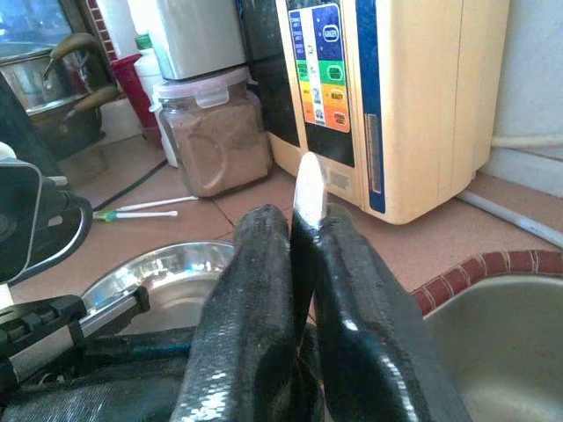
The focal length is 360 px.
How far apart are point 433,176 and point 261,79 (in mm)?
228

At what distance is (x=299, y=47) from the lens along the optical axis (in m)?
0.313

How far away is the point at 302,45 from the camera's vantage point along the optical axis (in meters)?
0.308

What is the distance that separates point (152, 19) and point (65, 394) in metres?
0.421

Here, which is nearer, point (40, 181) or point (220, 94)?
point (40, 181)

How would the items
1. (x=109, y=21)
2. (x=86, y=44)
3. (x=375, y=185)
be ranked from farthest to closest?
(x=109, y=21) → (x=86, y=44) → (x=375, y=185)

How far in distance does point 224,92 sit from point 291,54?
0.108 m

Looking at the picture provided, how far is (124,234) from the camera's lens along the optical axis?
0.431 m

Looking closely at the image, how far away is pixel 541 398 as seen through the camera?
29.8 centimetres

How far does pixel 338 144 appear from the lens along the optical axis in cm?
32.3

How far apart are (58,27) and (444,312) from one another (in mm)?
901

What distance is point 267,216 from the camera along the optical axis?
8.2cm

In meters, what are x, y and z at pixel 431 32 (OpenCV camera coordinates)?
(0.107, -0.122, 0.243)

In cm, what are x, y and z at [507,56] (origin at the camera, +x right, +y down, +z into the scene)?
(21.7, -14.2, 32.9)

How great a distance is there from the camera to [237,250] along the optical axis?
0.074 metres

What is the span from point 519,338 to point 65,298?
332 mm

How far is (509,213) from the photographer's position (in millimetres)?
313

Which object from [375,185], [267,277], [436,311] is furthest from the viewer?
[375,185]

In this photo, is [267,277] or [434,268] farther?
[434,268]

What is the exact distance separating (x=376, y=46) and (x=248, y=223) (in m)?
0.211

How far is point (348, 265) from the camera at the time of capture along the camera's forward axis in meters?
0.066

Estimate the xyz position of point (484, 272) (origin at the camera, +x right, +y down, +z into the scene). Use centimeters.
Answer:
(16.6, 5.5, 28.0)

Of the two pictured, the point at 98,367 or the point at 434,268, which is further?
the point at 434,268
